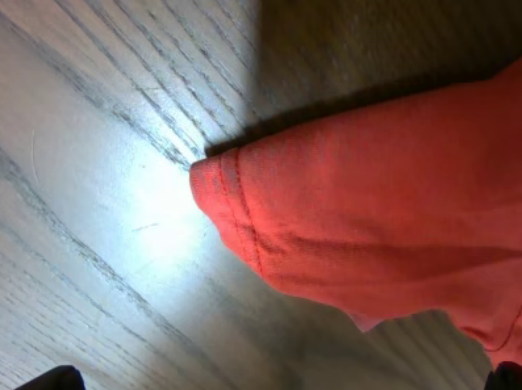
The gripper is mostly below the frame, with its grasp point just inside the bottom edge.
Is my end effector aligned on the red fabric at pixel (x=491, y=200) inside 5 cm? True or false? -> False
